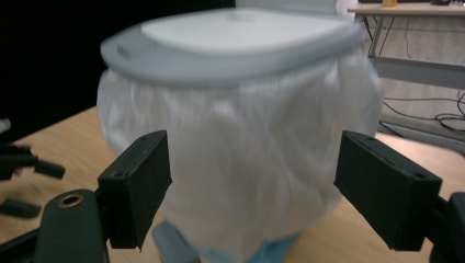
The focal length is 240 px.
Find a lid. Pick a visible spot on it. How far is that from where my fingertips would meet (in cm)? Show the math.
Where the fingertips would meet: pixel (250, 149), depth ~ 11.2 cm
Lid: pixel (219, 45), depth ~ 15.4 cm
Forward = object depth - fingertip depth = 15.4 - 11.2 = 4.2 cm
Right of the fingertips ~ -1.7 cm
Down from the fingertips ~ -6.4 cm
Straight-line distance = sqrt(forward**2 + right**2 + down**2) = sqrt(4.2**2 + (-1.7)**2 + (-6.4)**2) = 7.8 cm
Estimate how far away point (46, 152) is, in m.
0.49
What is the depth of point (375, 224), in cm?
7.7
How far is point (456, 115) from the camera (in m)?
1.61
